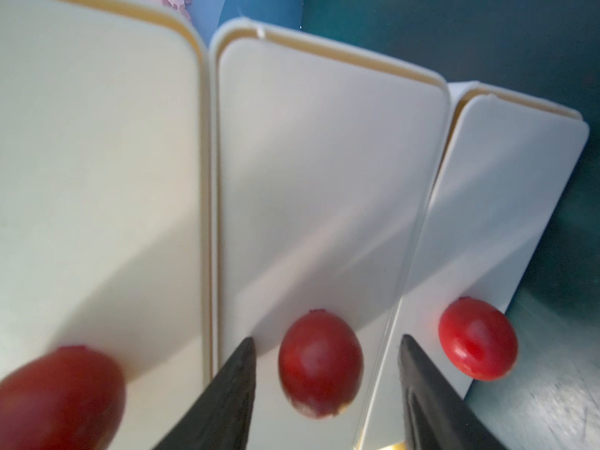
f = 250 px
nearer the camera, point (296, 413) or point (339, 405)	point (339, 405)
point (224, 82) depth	6.3 cm
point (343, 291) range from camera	9.5 cm
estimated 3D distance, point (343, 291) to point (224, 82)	7.4 cm
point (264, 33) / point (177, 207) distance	4.8 cm
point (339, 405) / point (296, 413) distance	4.2 cm
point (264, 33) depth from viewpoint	6.1 cm
